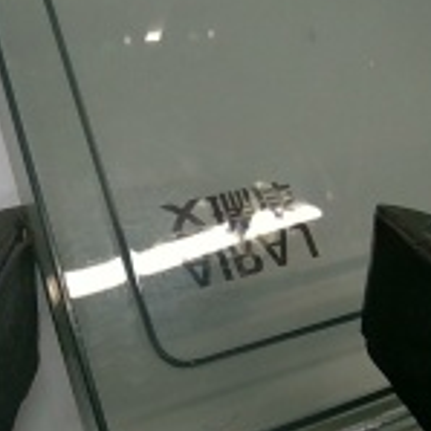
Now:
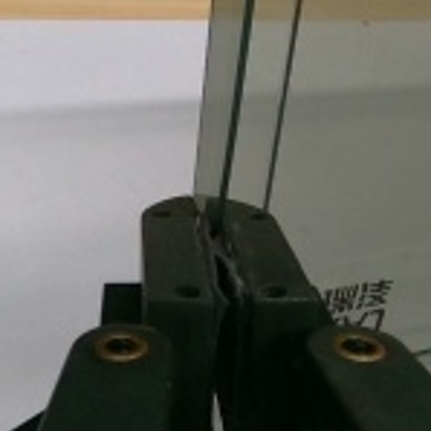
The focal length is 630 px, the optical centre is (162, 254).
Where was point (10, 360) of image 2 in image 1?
out of view
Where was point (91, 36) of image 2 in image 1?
out of view
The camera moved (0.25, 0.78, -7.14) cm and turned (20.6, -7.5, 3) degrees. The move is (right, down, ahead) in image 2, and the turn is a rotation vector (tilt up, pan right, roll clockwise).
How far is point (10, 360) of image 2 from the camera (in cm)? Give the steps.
Match in image 1: out of view, so can't triangulate
Depth by eye ~ 17.2 cm
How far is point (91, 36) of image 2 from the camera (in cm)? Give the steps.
Match in image 1: out of view, so can't triangulate
Depth by eye ~ 24.9 cm
